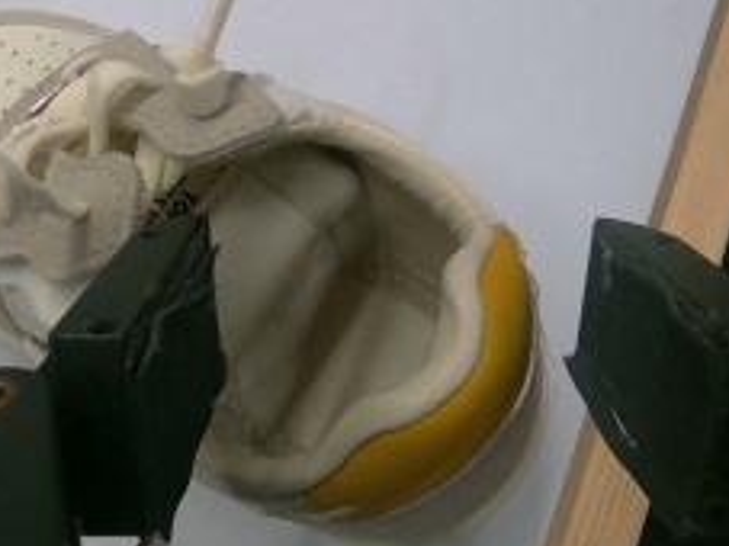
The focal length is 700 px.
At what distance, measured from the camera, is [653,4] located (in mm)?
193

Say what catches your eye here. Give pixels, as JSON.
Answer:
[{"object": "shoe", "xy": [223, 297]}]

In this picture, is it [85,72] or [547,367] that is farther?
[547,367]

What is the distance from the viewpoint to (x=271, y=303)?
12.9cm

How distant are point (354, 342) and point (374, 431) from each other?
0.198 feet

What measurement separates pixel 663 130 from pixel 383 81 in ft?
0.241

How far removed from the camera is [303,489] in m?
0.097

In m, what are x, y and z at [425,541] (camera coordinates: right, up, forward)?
(0.013, -0.057, 0.149)

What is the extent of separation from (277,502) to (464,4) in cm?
15.0

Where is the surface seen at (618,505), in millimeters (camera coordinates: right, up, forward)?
(58, -53, 160)

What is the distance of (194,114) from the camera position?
103mm

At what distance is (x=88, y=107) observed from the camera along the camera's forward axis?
0.362 ft

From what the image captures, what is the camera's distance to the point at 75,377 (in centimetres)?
7.2

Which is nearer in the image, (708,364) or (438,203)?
(708,364)

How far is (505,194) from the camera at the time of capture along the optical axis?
0.176 m

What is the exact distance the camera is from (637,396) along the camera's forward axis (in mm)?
93

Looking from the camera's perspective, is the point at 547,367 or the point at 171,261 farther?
the point at 547,367

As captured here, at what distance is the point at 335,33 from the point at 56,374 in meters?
0.146
